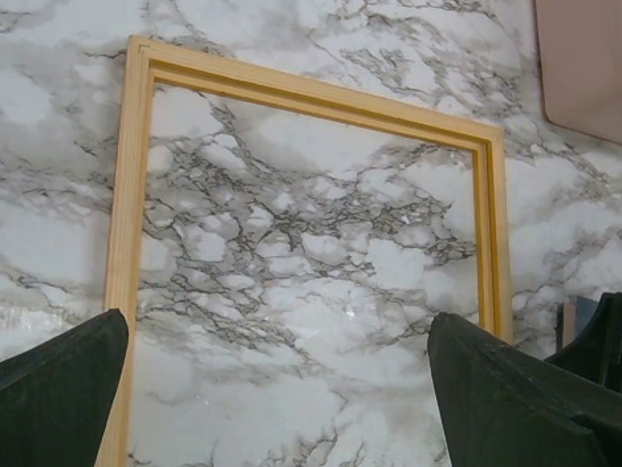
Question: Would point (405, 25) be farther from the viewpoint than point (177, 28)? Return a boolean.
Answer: true

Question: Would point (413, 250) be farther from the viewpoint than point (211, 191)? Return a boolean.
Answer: true

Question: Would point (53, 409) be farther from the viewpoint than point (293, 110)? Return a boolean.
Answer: false

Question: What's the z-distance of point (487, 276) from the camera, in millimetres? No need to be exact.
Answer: approximately 469mm

